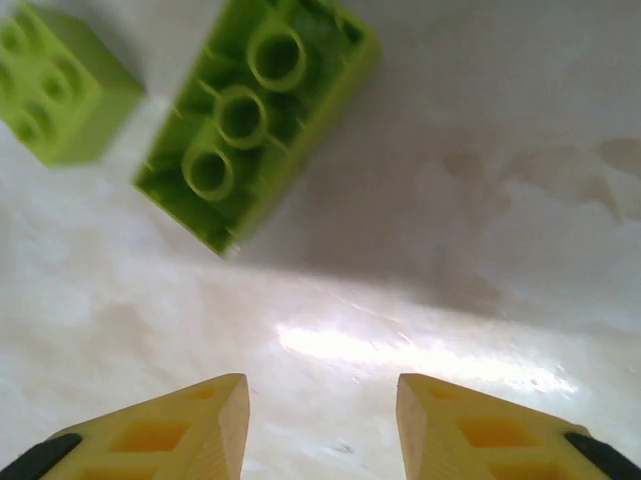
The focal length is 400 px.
Coming at the short lime green brick at x=55, y=86 from the same side as the long lime green brick at x=255, y=115: is that the left or right in the camera image?
right
Should a gripper that must stay clear of the short lime green brick at x=55, y=86 avoid moving left from the long lime green brick at x=255, y=115, as seen by the camera?
yes
